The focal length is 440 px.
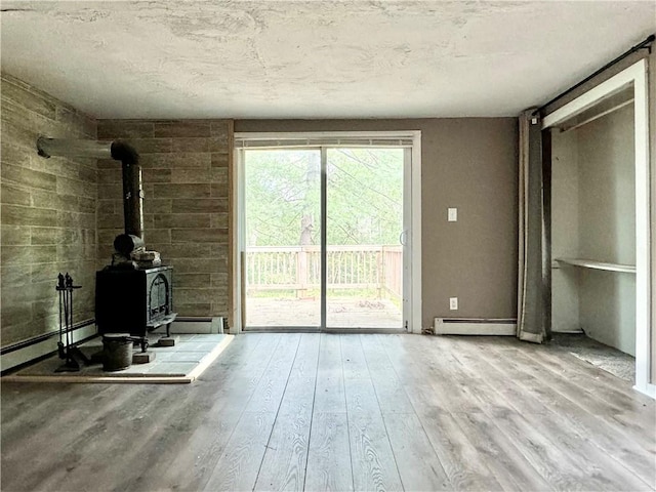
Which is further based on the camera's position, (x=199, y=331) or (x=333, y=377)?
(x=199, y=331)

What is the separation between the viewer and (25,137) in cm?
333

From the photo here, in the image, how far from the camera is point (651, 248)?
2.60 meters

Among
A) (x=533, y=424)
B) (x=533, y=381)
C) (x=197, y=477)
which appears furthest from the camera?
(x=533, y=381)

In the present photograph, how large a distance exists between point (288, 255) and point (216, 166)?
3.74ft

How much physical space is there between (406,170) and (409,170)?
34 mm

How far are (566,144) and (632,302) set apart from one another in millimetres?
1708

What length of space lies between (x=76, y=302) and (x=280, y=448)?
115 inches

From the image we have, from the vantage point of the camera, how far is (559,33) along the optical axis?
8.18 ft

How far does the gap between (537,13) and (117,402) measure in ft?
10.2

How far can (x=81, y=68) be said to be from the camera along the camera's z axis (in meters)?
3.01

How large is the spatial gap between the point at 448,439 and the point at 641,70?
242 cm

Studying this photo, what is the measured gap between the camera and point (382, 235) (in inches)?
178

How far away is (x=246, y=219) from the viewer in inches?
179

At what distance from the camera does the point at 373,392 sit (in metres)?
2.69

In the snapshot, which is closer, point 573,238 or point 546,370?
point 546,370

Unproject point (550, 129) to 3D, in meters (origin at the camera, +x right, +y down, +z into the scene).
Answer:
(2.14, -1.12, 4.25)

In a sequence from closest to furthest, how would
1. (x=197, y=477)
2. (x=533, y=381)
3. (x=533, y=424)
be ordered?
(x=197, y=477) → (x=533, y=424) → (x=533, y=381)

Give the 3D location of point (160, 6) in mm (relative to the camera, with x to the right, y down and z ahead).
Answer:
(-833, -1189, 2197)

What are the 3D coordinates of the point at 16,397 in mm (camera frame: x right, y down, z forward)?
(-1872, 910, 2662)

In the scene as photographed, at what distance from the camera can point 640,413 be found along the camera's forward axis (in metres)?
2.34

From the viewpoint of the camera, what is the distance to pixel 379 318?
4586 mm

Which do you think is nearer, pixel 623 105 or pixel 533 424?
pixel 533 424
